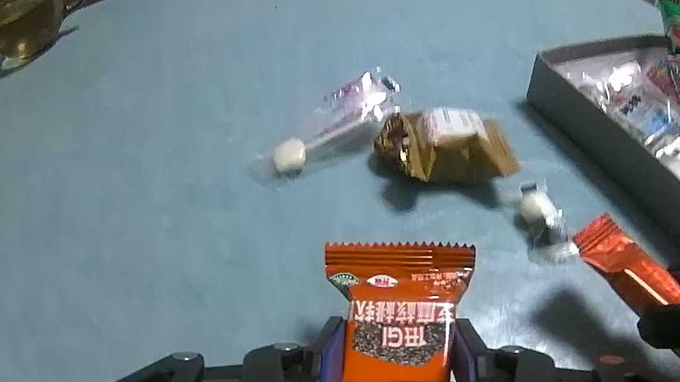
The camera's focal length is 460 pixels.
physical length of the brown packet at (451, 145) = 0.078 metres.
the brown packet at (451, 145) width across = 0.043 metres.
Euclidean the orange snack packet at (404, 292)–the brown packet at (451, 145) = 0.116 metres.
the brown packet at (451, 145)/the orange snack packet at (404, 292) farther from lens = The brown packet.
